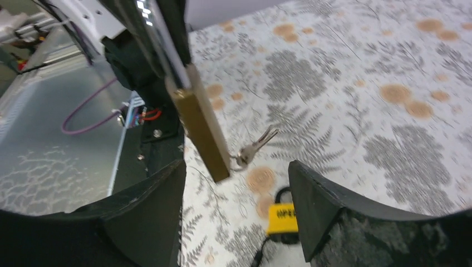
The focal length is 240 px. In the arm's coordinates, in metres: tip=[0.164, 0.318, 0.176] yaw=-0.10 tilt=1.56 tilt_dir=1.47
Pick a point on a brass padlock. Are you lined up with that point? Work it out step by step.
Brass padlock: at (200, 125)
Where the gripper would land if it went straight down: (237, 165)
Offset right in the picture: about -0.004 m
Offset up in the picture: about -0.007 m (measured in the arm's xy plane; from this camera angle, the point appears above the landing spot)
Picture right, in the arm's axes = (cos(yaw), sin(yaw)) = (cos(-0.10), sin(-0.10)) = (0.995, -0.100)
Picture up, in the arm's axes = (-sin(yaw), cos(yaw)) = (0.100, 0.995)
Move = offset right * picture right + offset up * picture up = -0.004 * (0.995, -0.100) + (-0.007) * (0.100, 0.995) = (-0.005, -0.007) m
Target = tip + move = (0.164, 0.318) + (-0.005, -0.007) = (0.159, 0.311) m
Length of the move = sqrt((-0.005)^2 + (-0.007)^2) = 0.009 m
Lined up (within 0.02 m)? 0.009 < 0.02, so yes
